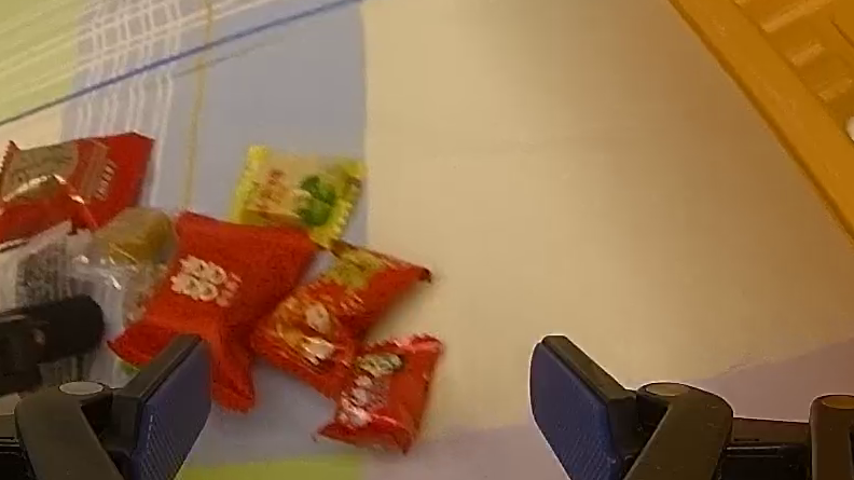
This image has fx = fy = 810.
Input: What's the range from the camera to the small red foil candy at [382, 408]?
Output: 0.195 metres
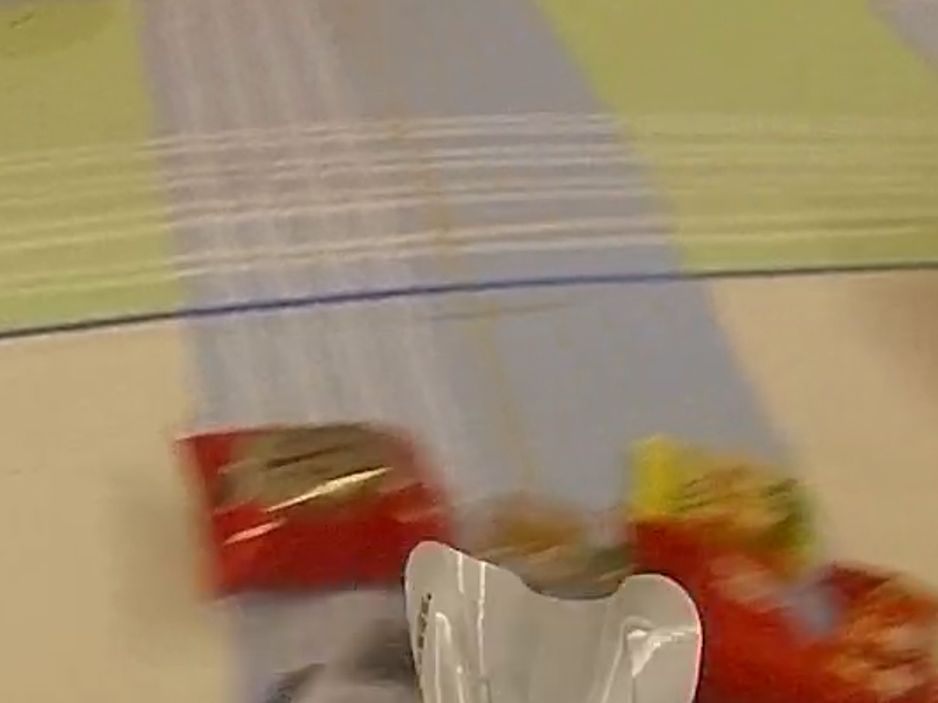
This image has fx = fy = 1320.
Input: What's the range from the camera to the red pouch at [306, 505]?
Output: 0.266 metres
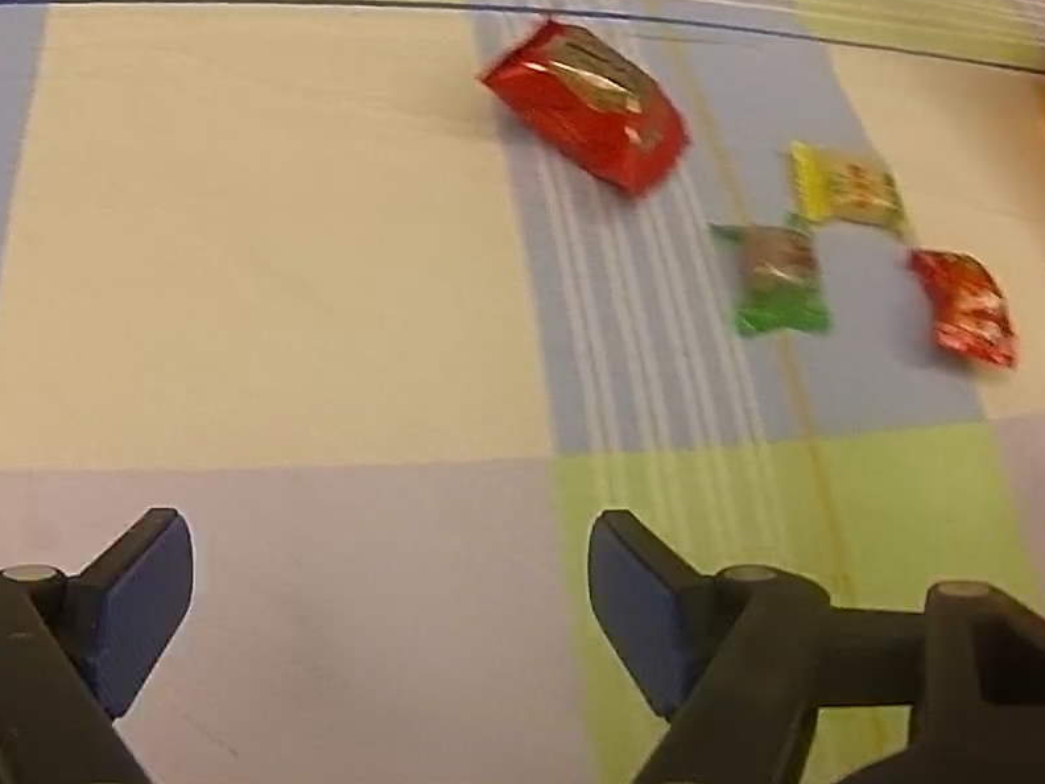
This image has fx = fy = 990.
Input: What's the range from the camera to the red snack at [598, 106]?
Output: 0.286 metres
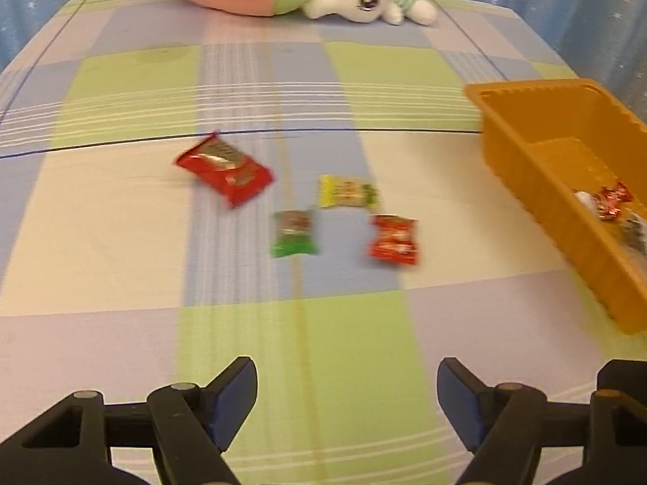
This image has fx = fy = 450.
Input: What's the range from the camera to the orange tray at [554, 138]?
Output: 0.446 metres
